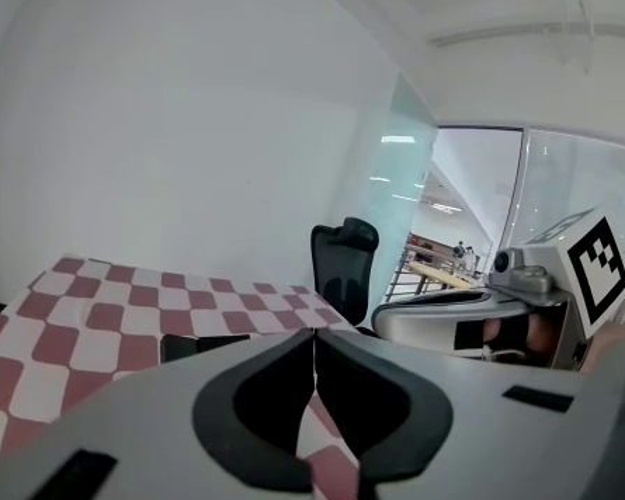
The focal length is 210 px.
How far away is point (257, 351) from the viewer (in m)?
0.081

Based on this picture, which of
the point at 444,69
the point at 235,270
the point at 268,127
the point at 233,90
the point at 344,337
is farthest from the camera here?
the point at 444,69

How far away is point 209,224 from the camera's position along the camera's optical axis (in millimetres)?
1067

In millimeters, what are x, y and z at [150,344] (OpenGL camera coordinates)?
(-274, -169, -302)

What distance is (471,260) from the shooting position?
3512 millimetres

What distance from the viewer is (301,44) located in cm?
92.6

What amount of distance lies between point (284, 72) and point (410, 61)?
159.8 cm

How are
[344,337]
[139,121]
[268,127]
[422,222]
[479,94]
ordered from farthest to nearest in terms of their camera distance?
[422,222]
[479,94]
[268,127]
[139,121]
[344,337]

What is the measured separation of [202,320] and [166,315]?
7.7 cm

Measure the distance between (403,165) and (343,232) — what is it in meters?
1.125

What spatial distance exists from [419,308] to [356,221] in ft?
3.394

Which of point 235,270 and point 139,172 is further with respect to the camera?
point 235,270

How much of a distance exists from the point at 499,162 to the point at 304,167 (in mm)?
2440

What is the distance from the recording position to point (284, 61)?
3.041ft

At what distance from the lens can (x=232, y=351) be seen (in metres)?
0.079

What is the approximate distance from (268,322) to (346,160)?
1.276 m

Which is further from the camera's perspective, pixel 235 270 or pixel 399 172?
pixel 399 172

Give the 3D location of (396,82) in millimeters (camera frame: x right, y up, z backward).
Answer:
(710, 1380, -1368)

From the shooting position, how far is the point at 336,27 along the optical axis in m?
0.977

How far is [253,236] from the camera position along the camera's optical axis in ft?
4.073

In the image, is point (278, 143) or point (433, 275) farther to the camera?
point (433, 275)

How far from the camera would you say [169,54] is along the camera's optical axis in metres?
0.618

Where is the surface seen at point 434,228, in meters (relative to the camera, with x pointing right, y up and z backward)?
(2.496, 0.403, -3.960)
